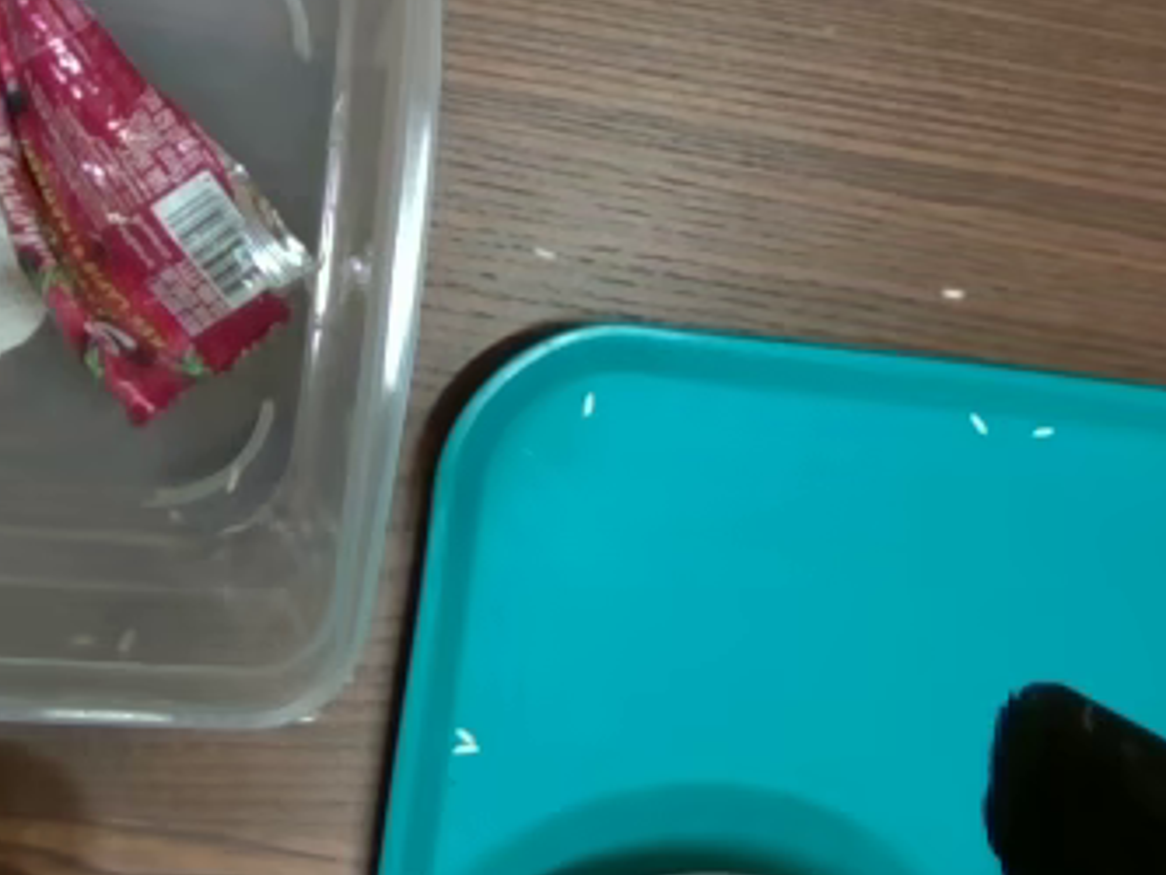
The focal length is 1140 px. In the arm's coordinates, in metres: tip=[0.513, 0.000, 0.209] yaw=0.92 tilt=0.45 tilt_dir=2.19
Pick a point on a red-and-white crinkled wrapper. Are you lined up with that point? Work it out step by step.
Red-and-white crinkled wrapper: at (162, 257)
Spot straight below the gripper: (357, 497)
Error right in the image ≈ -0.042 m
Error up in the image ≈ 0.046 m
Image right, in the arm's axes = (cos(yaw), sin(yaw)) = (cos(0.92), sin(0.92)) = (0.606, 0.796)
Image up, in the arm's axes = (-sin(yaw), cos(yaw)) = (-0.796, 0.606)
Move = error right × image right + error up × image up = -0.042 × (0.606, 0.796) + 0.046 × (-0.796, 0.606) = (-0.062, -0.006) m
Target = tip + move = (0.513, 0.000) + (-0.062, -0.006) = (0.451, -0.006) m
Distance to move = √((-0.062)² + (-0.006)²) = 0.062 m
Lined up (within 0.02 m)? 0.062 ≥ 0.02, so no
